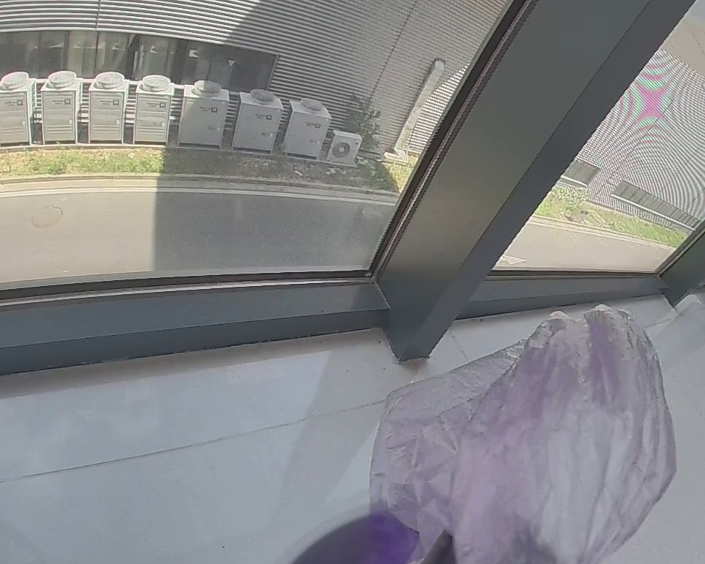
- Say how far pixel (x=210, y=195) is from pixel (x=538, y=29). Measure in cm.
= 44.2
- How far away does pixel (x=498, y=321) sit from the point where this was shot, in cm?
= 82.3
- Depth to pixel (x=538, y=29), please. Measure in cm.
= 36.1
- Given 80 centimetres, is pixel (x=273, y=23) nearer the camera than that? (yes/no)
= Yes
- nearer the camera? pixel (x=210, y=195) or pixel (x=254, y=65)
= pixel (x=254, y=65)
- Tell me the distance from the camera to pixel (x=624, y=20). Measure in cm.
= 27.0
